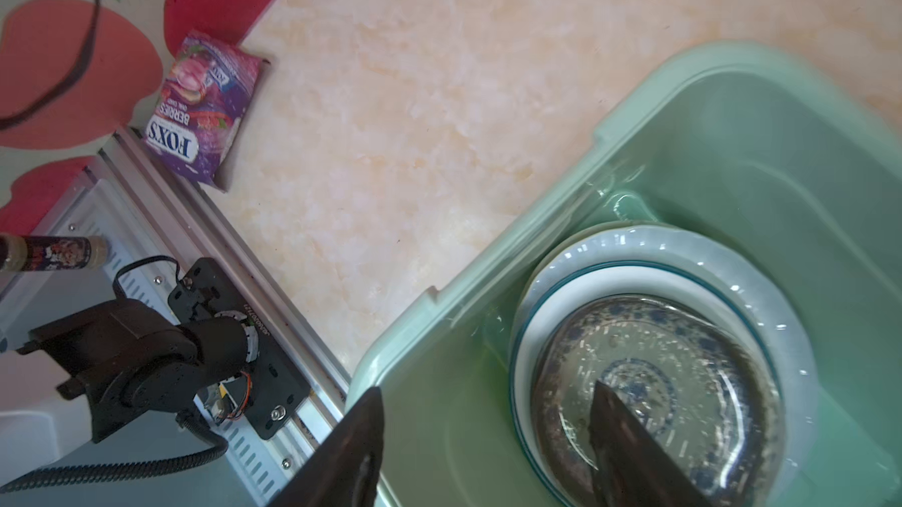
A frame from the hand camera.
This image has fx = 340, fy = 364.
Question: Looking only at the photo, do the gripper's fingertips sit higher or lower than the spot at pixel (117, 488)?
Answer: Higher

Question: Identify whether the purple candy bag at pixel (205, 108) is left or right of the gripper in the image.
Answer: Left

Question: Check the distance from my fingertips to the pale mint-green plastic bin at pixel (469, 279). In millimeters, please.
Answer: 59 mm

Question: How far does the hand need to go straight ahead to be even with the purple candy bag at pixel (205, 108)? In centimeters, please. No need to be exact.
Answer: 32 cm

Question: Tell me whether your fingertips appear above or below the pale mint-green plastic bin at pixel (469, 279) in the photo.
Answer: Below

